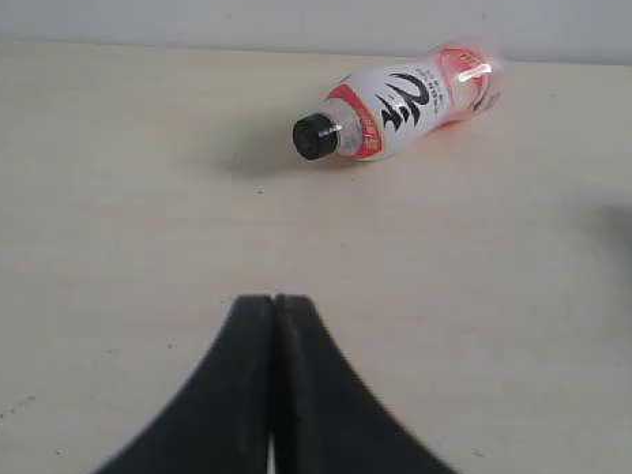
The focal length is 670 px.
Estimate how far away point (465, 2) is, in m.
0.675
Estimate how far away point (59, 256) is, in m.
0.408
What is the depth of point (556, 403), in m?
0.331
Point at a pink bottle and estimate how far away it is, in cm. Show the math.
Pixel: (405, 101)
Endpoints: (382, 67), (410, 142)
Apparent size = sqrt((410 - 382)**2 + (142 - 67)**2) = 80 px
Actual size ~ 5.8 cm
Distance = focal length * actual size / apparent size = 670 * 5.8 / 80 = 48.6 cm
